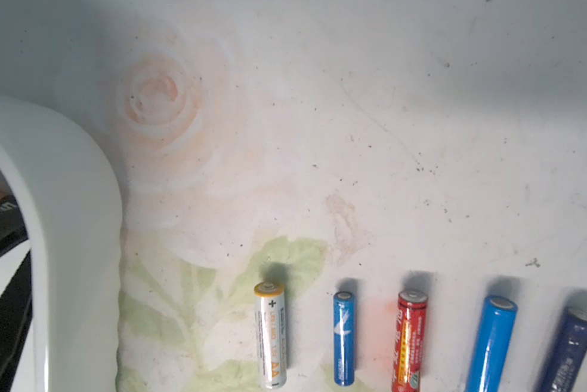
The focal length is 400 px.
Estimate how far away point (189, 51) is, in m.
0.18
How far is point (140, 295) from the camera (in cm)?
20.9
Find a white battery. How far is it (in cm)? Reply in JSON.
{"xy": [268, 293], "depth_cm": 18.9}
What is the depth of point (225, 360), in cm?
21.2
